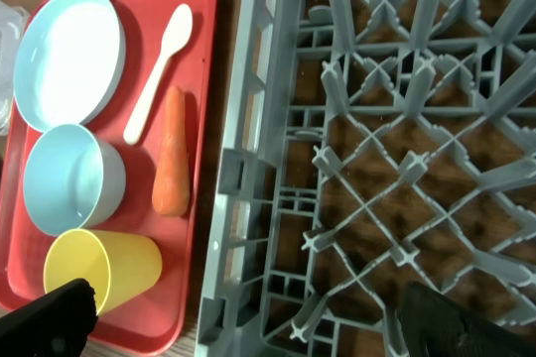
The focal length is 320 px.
In a y-up frame laid over the photo, is the y component of the offset vector from the yellow cup toward the carrot positive or negative?
(1) negative (2) positive
2
If only the right half of the picture were kept, would the yellow cup be cropped out?
(1) yes (2) no
1
Of the two upright gridlines in a rule-of-thirds overlay, which one, right or left, is closer to the carrot?
(1) left (2) right
1
If you rotated this photo by 180 degrees, would the yellow cup be the higher of the two, compared with the carrot?
(1) yes (2) no
1
Should the operator aim the camera further left or right to frame the yellow cup in the middle?
(1) right (2) left
2
If the carrot slid sideways at a constant speed, which way, left or right, would get it out of the photo later?
(1) right (2) left
1
